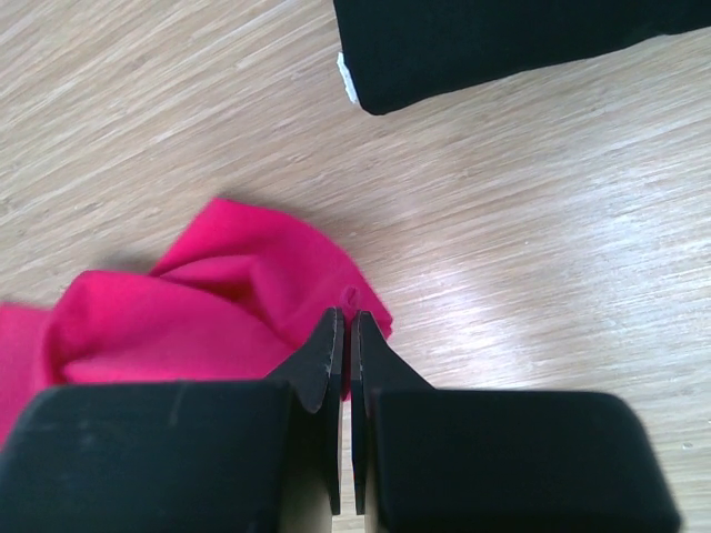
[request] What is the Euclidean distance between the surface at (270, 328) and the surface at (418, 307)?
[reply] 10.0 cm
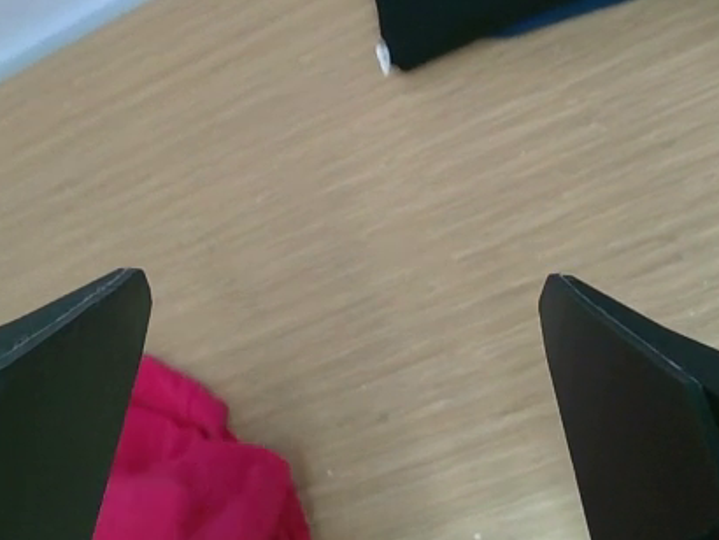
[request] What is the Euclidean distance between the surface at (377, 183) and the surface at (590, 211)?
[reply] 15.1 cm
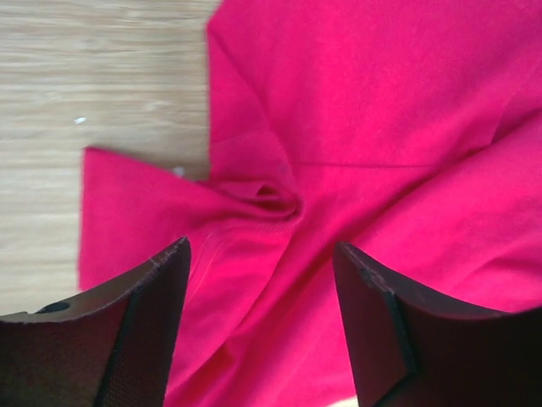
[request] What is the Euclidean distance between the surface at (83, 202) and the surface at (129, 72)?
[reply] 8.3 cm
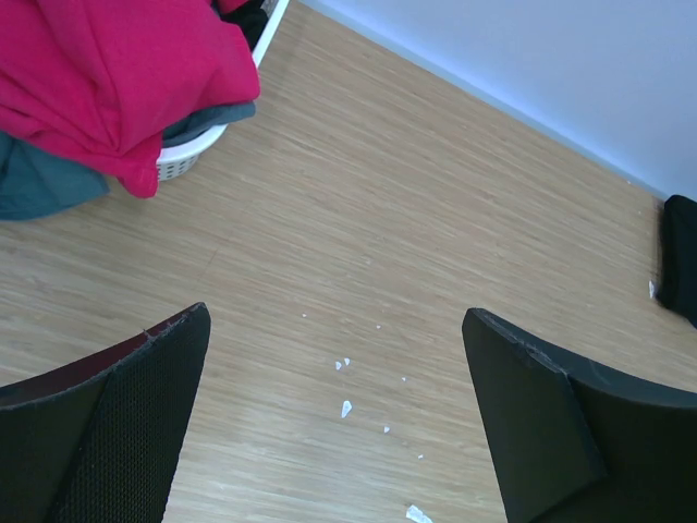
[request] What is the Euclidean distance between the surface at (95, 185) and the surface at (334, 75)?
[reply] 33.4 cm
